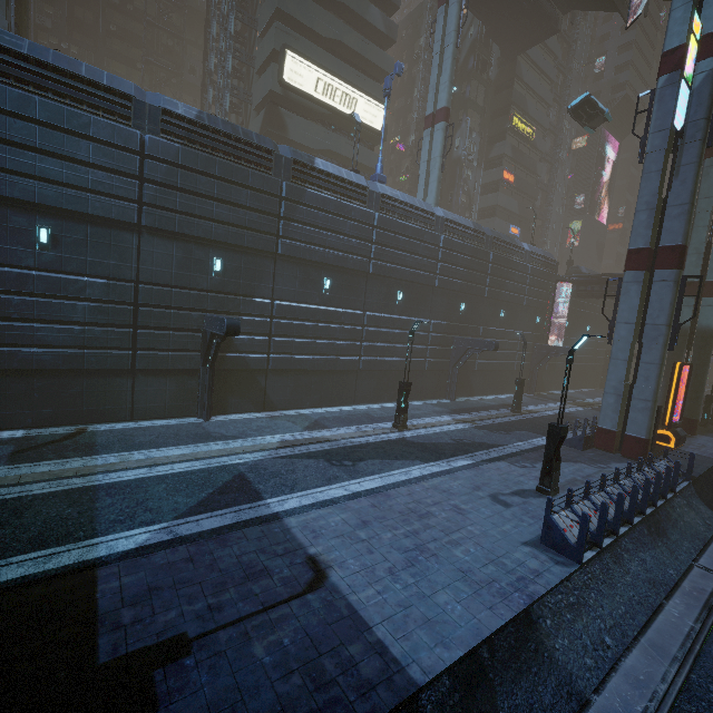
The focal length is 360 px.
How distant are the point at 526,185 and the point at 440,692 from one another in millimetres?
53579

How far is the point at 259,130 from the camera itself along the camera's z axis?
97.8ft

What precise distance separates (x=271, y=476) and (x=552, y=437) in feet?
31.5

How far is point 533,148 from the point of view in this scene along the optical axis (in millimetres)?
46844

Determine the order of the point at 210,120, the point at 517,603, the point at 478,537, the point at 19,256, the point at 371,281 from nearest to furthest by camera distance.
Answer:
1. the point at 517,603
2. the point at 478,537
3. the point at 19,256
4. the point at 210,120
5. the point at 371,281

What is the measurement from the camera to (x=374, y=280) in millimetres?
22312

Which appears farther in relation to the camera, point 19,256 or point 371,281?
point 371,281

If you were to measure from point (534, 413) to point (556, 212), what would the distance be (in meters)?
46.2

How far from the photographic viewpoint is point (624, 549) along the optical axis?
33.2 feet

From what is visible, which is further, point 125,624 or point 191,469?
point 191,469

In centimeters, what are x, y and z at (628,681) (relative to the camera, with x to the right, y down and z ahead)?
(472, 562, 617)

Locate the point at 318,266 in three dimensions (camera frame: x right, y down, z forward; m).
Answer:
(-2.14, -5.00, 19.86)

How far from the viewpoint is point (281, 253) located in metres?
18.3

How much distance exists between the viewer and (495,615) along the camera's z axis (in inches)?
270

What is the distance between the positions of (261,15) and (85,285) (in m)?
30.7

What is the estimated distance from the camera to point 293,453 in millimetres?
13781

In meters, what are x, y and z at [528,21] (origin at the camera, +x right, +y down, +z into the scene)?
(18.05, -35.10, 37.38)

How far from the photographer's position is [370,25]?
107 feet

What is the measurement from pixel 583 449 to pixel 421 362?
36.1 feet

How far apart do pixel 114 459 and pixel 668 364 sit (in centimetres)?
3229

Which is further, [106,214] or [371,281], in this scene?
[371,281]

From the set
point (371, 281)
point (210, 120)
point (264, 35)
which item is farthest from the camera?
point (264, 35)

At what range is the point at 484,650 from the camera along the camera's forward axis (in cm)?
627
